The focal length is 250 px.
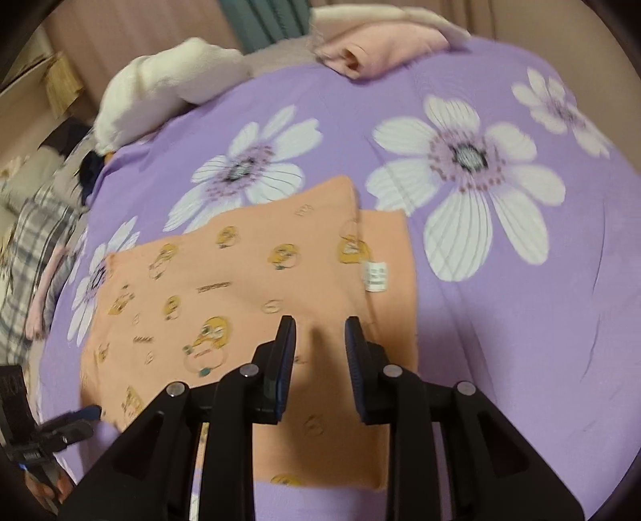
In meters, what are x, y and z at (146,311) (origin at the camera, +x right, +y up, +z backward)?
(-0.185, -0.053, -0.208)

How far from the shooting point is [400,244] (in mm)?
168

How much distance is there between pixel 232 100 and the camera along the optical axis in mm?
387

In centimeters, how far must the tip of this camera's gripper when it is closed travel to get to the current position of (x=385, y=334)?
3.7

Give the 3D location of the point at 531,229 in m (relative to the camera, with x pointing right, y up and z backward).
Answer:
(0.178, 0.028, -0.150)

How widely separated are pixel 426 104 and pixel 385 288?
27.3cm

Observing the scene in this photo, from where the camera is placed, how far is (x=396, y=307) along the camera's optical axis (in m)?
0.143

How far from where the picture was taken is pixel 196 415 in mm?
61

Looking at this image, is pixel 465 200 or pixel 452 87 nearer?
pixel 465 200

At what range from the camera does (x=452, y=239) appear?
0.169 metres

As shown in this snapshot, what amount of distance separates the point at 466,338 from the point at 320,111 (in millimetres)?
343

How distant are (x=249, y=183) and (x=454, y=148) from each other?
0.812ft

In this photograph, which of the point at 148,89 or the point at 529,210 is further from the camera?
the point at 148,89

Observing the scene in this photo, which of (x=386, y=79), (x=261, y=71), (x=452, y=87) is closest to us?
(x=452, y=87)

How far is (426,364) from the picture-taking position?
0.130 meters

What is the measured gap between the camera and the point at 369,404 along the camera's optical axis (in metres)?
0.068

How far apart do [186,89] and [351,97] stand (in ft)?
1.057

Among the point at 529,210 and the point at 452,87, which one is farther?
the point at 452,87

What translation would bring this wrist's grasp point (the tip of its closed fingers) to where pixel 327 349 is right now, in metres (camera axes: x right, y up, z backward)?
(0.003, -0.018, -0.017)

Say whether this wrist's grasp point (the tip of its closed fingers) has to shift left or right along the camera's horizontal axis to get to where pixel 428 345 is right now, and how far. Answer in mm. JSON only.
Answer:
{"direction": "right", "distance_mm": 66}

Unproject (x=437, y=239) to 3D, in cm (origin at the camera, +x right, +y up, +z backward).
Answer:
(8.8, 1.7, -17.2)

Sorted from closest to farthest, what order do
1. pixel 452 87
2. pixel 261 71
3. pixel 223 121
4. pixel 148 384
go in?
pixel 148 384
pixel 452 87
pixel 223 121
pixel 261 71

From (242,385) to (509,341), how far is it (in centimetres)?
15.5

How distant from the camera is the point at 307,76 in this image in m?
0.356

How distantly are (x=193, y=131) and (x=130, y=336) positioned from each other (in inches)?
16.34

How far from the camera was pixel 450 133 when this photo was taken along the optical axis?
231 mm

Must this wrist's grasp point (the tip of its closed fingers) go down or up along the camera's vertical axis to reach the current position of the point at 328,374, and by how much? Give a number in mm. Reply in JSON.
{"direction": "down", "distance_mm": 31}
